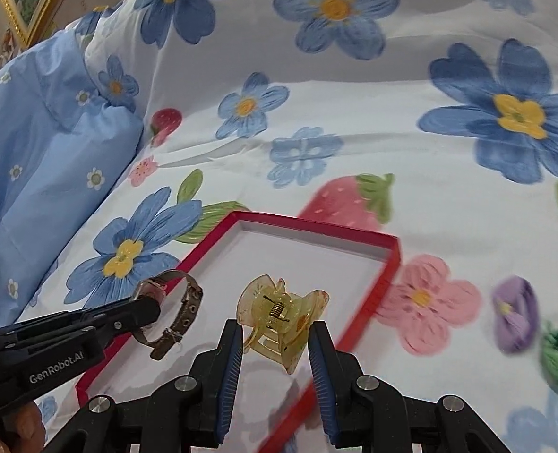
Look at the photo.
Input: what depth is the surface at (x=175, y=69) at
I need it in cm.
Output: 50.0 cm
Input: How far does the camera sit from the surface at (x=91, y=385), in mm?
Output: 233 mm
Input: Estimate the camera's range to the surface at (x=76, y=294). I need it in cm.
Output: 38.2 cm
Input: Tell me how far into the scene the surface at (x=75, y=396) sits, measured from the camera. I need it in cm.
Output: 22.0 cm
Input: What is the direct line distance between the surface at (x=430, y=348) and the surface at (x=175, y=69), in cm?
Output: 60.7 cm
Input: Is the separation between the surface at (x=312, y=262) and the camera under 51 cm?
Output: yes
